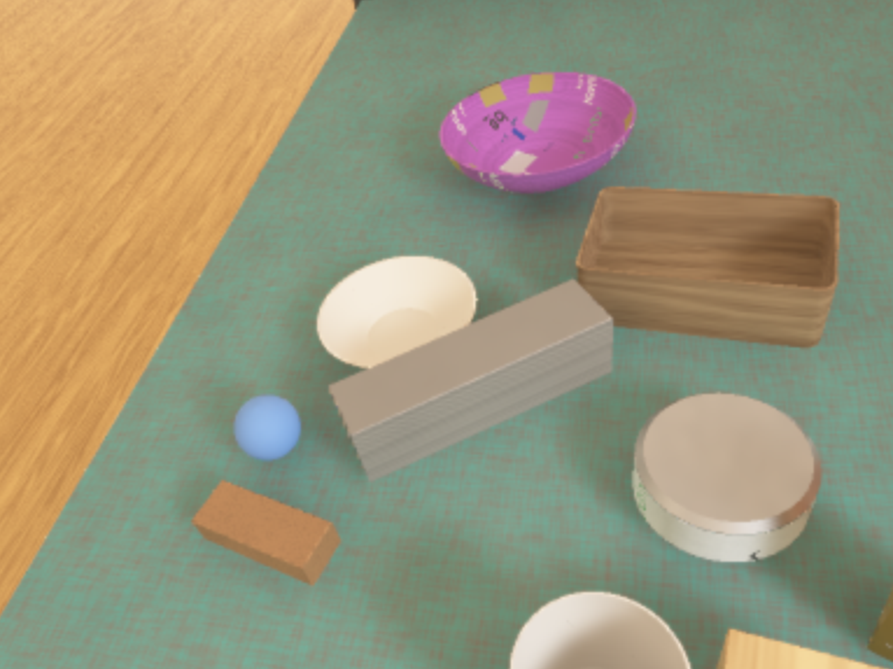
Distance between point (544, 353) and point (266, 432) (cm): 16.6
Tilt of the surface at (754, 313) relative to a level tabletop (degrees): 90
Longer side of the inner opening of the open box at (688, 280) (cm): 14.0
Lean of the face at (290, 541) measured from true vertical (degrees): 90
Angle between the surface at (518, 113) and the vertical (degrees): 47
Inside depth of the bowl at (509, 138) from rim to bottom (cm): 4.4
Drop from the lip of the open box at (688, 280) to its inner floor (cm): 4.4
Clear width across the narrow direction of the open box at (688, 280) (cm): 8.3
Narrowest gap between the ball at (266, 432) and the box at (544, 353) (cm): 2.5
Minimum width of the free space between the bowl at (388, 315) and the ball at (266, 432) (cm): 4.2
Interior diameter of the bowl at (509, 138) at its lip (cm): 14.6
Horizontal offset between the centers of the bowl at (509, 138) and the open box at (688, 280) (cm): 18.7
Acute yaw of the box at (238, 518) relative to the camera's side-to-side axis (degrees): 26
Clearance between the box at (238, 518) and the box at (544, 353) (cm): 3.9
